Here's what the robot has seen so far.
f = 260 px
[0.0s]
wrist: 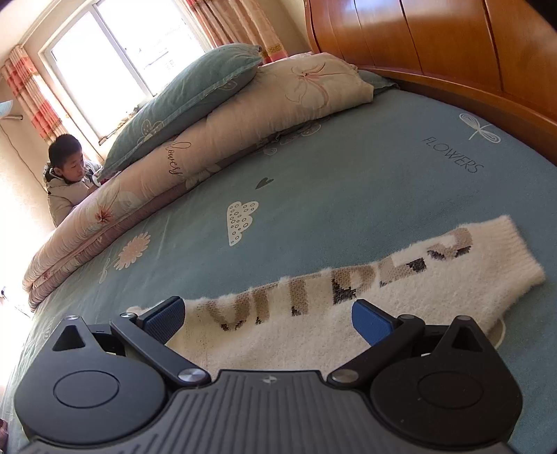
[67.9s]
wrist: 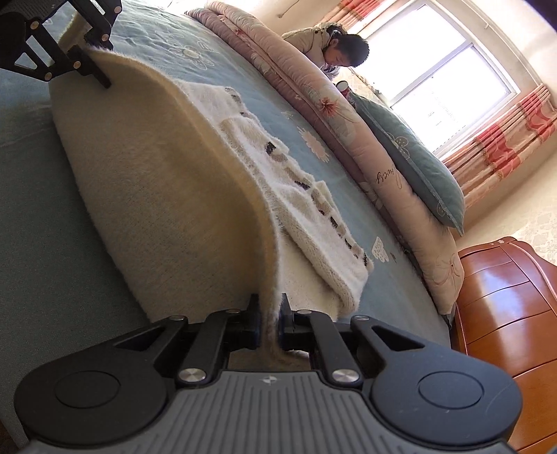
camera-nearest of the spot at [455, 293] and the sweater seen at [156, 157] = sweater seen at [156, 157]
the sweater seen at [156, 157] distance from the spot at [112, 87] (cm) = 8.0
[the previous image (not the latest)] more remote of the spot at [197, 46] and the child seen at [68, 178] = spot at [197, 46]
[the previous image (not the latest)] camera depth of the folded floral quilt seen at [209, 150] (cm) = 65.5
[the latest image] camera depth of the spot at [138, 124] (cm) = 14.9
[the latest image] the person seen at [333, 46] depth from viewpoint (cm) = 108.8
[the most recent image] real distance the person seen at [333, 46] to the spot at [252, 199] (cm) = 145.4
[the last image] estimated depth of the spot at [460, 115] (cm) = 176.8
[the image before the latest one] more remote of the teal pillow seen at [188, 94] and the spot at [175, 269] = teal pillow seen at [188, 94]
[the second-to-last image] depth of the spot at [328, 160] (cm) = 47.4
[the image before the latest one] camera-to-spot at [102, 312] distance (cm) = 51.0
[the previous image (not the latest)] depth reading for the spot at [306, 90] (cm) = 59.1
